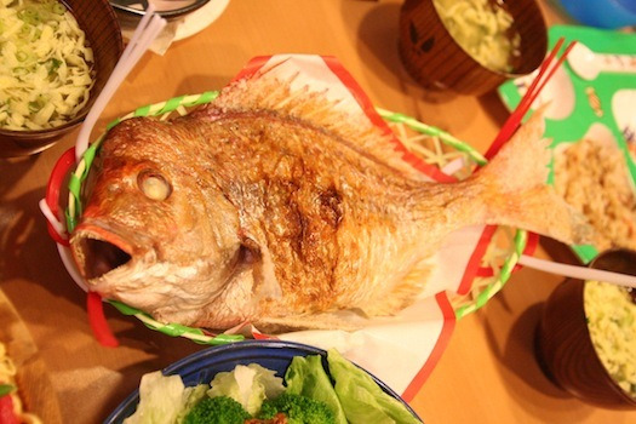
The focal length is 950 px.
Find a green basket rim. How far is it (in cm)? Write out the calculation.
Pixel: (207, 98)
Endpoints: (69, 200), (523, 233)
Size in the image = sqrt((523 - 69)^2 + (233 - 200)^2) = 455 px
Real size: about 29.5 cm
Depth = focal length * real size / size in the image = 950 * 29.5 / 455 = 61.6 cm
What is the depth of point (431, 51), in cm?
77.6
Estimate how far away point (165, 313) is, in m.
0.566
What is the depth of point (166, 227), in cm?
52.4
